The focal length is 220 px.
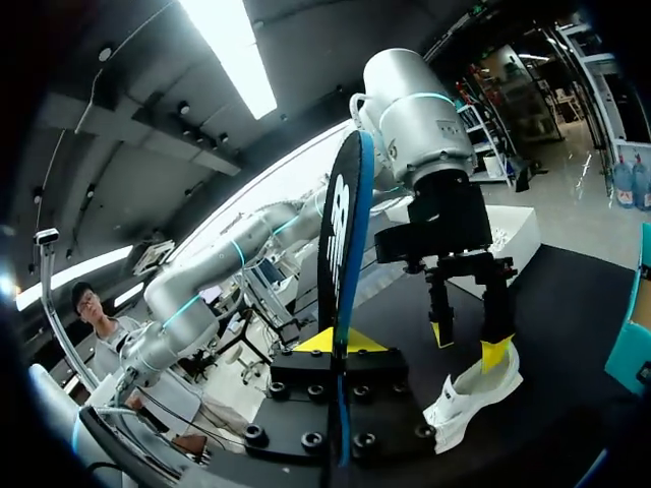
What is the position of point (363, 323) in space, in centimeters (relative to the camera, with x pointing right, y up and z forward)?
(8.9, -29.0, 80.6)

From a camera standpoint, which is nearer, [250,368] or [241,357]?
[250,368]

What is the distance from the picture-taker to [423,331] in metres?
0.575

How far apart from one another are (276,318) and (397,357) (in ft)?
7.490

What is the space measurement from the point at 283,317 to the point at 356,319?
4.851 ft

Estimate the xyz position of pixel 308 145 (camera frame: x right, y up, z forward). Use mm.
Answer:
(-724, 2341, 4357)

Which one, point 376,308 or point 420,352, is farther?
point 376,308

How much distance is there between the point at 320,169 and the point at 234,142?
6.620 ft

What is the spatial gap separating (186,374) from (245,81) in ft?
17.144

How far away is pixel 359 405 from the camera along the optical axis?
6.1 cm

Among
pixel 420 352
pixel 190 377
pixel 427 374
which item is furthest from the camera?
pixel 190 377

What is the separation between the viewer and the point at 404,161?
7.50 inches

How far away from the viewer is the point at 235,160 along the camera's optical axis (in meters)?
4.054

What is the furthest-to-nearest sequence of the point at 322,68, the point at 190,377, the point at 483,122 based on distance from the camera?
the point at 190,377 > the point at 322,68 > the point at 483,122

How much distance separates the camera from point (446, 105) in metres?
0.166

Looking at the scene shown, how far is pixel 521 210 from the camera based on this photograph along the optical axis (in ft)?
1.618

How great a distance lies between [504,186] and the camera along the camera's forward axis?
260.5cm

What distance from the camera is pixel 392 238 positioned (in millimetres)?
190

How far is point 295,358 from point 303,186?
15.573ft

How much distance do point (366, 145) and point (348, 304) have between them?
0.064 meters

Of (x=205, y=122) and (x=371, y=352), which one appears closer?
(x=371, y=352)

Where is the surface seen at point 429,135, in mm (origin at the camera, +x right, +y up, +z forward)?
(82, 106, 165)

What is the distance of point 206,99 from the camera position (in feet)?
6.265
